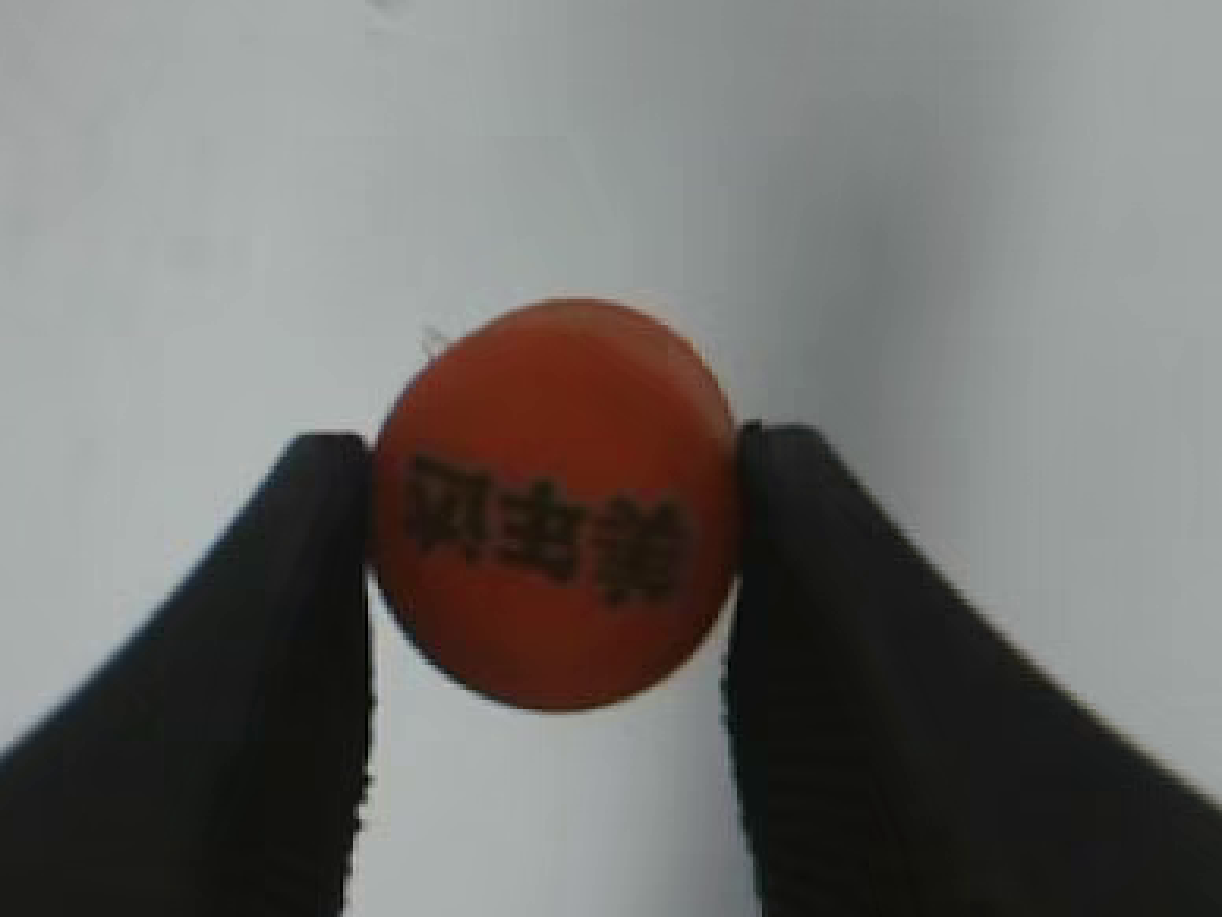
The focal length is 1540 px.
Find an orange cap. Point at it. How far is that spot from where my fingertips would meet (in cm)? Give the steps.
Where the fingertips would meet: at (559, 553), depth ~ 12.1 cm
Orange cap: at (555, 508), depth ~ 11.1 cm
Forward = object depth - fingertip depth = 11.1 - 12.1 = -1.0 cm
Right of the fingertips ~ 0.0 cm
Down from the fingertips ~ -0.5 cm
Straight-line distance = sqrt(forward**2 + right**2 + down**2) = sqrt((-1.0)**2 + 0.0**2 + (-0.5)**2) = 1.1 cm
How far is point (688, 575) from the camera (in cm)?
11.1
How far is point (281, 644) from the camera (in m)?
0.09
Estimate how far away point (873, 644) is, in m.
0.09
